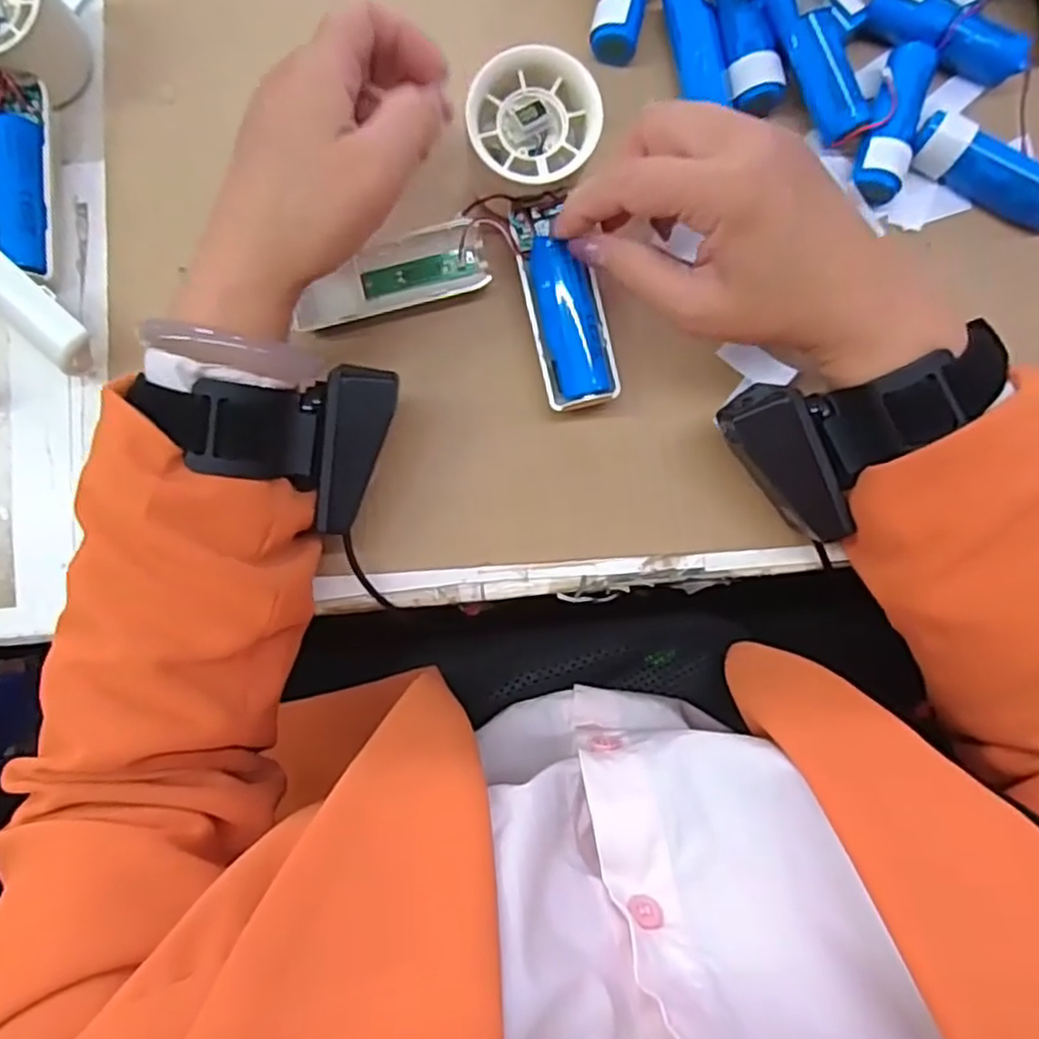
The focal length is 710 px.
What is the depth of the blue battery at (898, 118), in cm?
33.4
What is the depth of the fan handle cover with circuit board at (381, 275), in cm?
34.2
